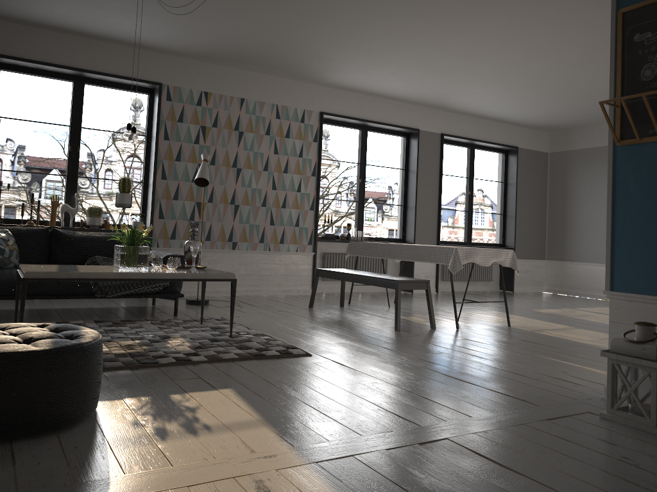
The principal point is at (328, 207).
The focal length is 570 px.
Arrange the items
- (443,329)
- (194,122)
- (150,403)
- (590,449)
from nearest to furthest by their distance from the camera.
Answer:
(590,449), (150,403), (443,329), (194,122)

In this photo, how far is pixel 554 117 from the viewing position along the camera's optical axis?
9.46 metres

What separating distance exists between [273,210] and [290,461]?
5824mm

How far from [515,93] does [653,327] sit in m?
5.90

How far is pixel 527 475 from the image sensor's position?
2034 millimetres

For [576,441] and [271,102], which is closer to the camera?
[576,441]

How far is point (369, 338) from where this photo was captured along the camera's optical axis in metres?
4.70

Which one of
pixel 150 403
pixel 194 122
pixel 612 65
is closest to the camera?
pixel 150 403

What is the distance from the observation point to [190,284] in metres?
7.15

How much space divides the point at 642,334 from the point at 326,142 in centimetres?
4197

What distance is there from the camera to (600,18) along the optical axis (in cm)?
535

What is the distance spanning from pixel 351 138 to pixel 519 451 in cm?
4377

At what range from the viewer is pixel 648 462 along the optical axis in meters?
2.21

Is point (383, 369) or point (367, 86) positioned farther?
point (367, 86)

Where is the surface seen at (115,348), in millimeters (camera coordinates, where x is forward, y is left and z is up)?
(3741, 1402, -930)

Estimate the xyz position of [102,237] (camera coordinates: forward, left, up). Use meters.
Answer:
(5.62, 2.23, -0.30)

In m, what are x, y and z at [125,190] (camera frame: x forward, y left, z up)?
(6.75, 2.42, 0.20)

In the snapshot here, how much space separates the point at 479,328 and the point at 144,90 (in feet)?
16.0

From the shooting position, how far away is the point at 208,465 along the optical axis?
1978 millimetres

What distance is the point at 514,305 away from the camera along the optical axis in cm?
793

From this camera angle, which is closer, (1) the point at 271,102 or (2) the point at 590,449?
(2) the point at 590,449

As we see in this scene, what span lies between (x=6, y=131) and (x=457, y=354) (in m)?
35.5

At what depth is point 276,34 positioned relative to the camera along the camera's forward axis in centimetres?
617
